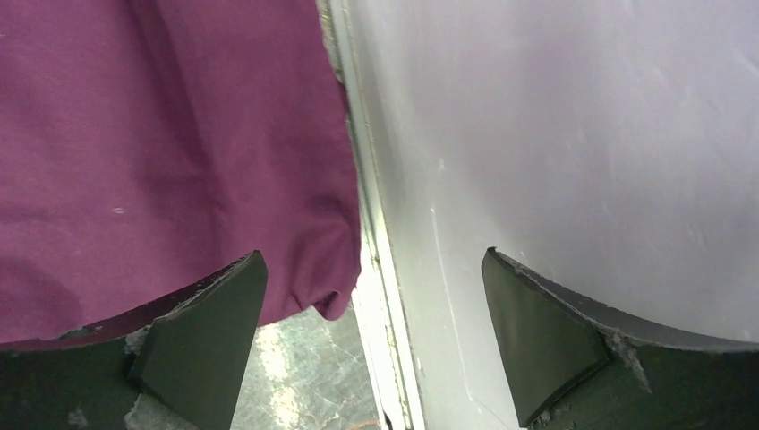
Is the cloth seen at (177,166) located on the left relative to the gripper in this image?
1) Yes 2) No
1
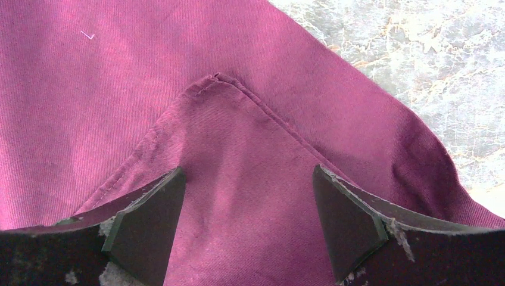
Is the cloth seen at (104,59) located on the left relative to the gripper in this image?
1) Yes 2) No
1
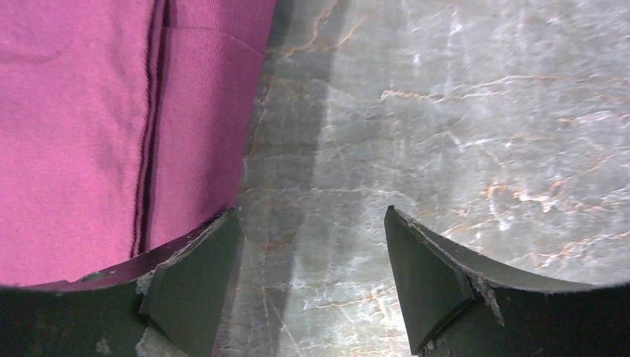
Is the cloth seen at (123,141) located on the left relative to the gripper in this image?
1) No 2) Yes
2
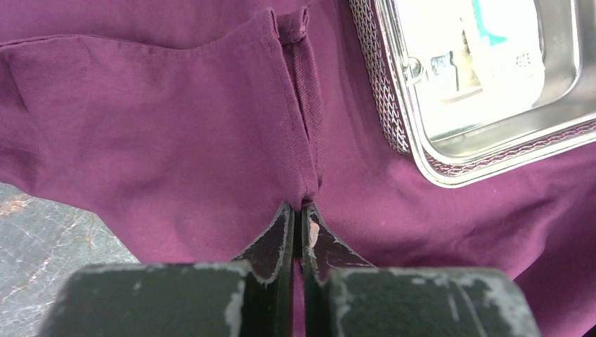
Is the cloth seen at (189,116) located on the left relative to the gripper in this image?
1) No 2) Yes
2
